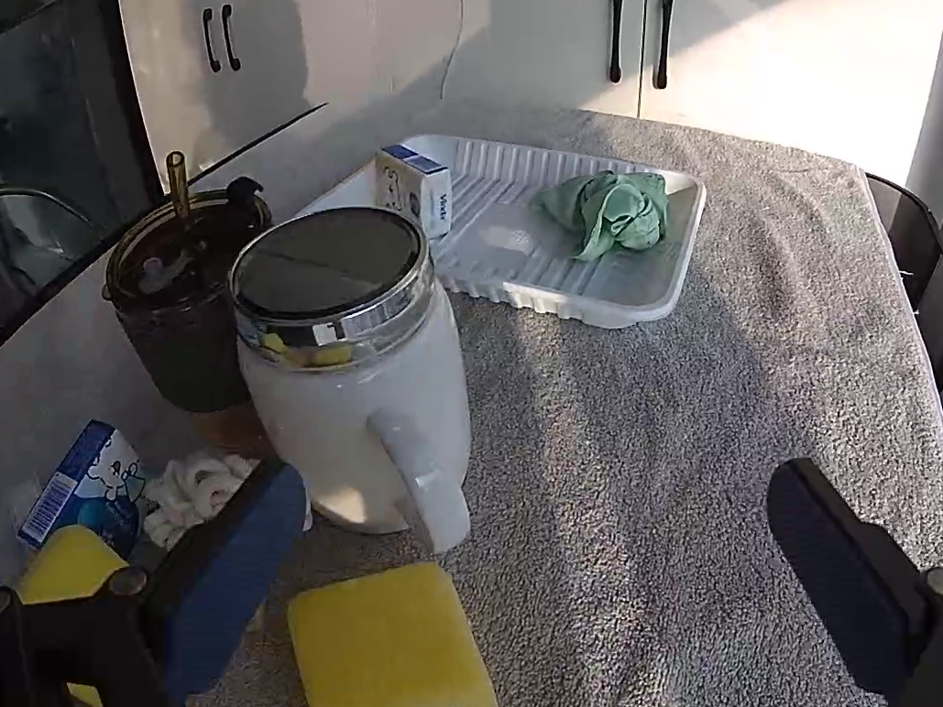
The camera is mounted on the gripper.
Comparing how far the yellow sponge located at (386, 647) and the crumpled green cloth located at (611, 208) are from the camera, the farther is the crumpled green cloth.
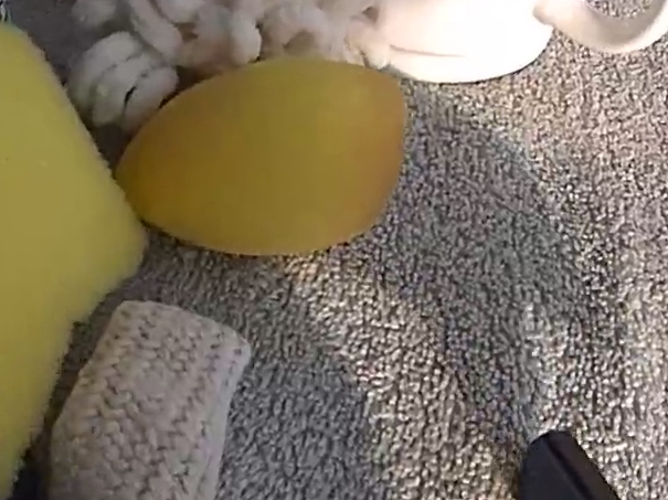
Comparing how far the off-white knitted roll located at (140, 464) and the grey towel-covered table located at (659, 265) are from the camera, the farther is the grey towel-covered table.
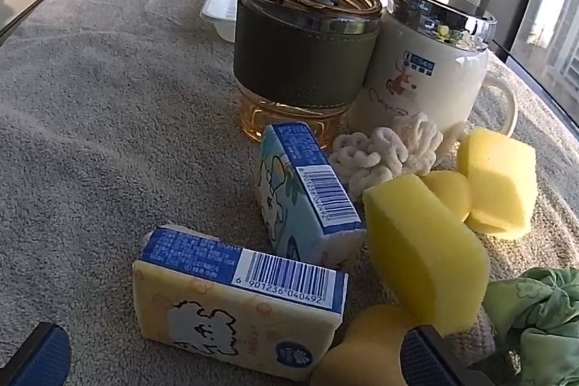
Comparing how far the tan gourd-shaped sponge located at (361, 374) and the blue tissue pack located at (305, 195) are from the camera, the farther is the blue tissue pack.
